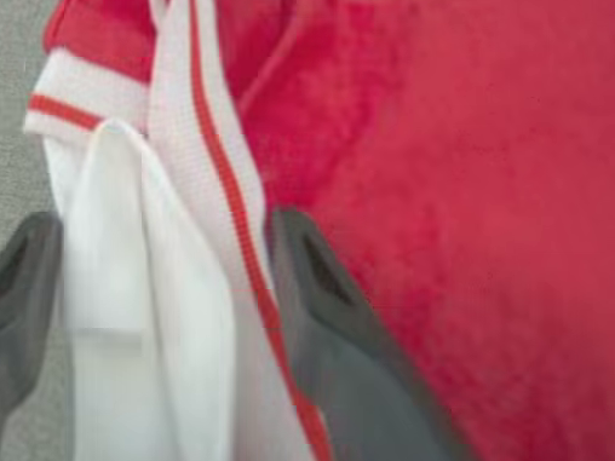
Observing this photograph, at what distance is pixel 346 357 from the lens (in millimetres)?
86

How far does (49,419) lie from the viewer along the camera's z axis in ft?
0.534

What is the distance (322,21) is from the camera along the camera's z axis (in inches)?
5.79

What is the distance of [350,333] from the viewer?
3.41 inches

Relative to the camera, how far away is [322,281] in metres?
0.098

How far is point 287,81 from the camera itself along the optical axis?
5.41 inches

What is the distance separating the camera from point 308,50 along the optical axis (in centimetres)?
14.4
